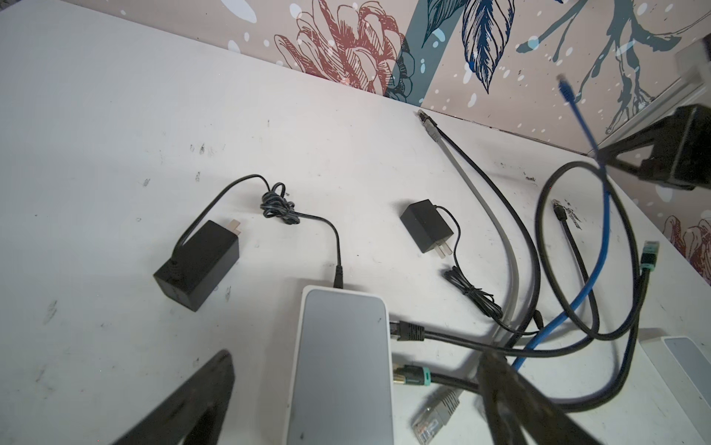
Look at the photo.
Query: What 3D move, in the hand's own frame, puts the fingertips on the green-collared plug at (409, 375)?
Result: Move 4.4 centimeters to the right, 9.8 centimeters down and 5.7 centimeters forward.
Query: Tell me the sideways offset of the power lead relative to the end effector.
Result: That's 1.2 centimeters to the left.
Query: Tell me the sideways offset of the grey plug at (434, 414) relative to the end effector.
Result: That's 6.3 centimeters to the right.
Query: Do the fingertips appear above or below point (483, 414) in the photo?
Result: In the photo, the fingertips are above point (483, 414).
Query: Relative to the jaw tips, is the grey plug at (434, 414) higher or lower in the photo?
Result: The grey plug at (434, 414) is lower in the photo.
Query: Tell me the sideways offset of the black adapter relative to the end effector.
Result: That's 10.1 centimeters to the left.
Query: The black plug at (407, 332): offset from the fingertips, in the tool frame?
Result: In the gripper's frame, the offset from the fingertips to the black plug at (407, 332) is 4.7 centimeters to the right, 8.7 centimeters down and 8.5 centimeters forward.
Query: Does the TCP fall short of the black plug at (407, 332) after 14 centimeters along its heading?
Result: No.
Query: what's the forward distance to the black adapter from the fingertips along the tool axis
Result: The black adapter is 7.5 centimeters ahead.
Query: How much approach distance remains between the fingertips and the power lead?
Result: About 12.5 centimeters, forward only.
